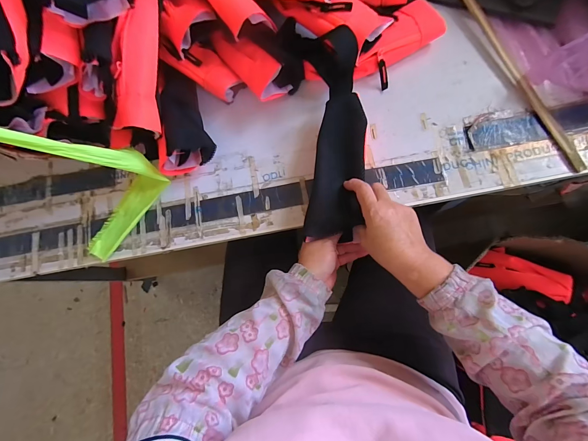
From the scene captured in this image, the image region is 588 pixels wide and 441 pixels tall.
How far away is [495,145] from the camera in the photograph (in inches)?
17.35

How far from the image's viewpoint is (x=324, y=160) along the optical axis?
426 mm

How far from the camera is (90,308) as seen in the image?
4.144 ft

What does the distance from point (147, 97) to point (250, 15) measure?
18.7cm

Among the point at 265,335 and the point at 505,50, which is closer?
the point at 265,335

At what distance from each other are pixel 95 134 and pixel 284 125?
0.312m

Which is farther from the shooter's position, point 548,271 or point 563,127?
point 548,271

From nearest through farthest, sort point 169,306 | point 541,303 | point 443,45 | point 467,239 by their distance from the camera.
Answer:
1. point 443,45
2. point 541,303
3. point 467,239
4. point 169,306

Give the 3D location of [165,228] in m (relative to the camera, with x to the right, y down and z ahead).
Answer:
(-0.215, 0.013, 0.494)

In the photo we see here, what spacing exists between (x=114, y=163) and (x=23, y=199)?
0.261m

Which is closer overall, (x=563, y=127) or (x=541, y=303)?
(x=563, y=127)

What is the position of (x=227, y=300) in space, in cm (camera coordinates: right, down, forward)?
(-12.0, 14.4, 53.0)

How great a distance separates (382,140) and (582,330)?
65.6 centimetres

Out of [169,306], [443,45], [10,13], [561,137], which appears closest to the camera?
[10,13]

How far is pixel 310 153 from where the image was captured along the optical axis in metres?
0.480

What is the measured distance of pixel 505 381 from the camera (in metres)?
0.292

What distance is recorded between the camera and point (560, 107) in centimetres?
43.9

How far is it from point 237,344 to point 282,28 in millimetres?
476

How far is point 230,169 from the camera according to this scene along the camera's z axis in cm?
49.9

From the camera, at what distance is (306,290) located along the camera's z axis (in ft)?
1.245

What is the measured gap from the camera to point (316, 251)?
0.406 m

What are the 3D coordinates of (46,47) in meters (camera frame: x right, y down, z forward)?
(-0.307, -0.215, 0.371)

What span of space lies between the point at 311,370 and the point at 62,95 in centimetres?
51.6
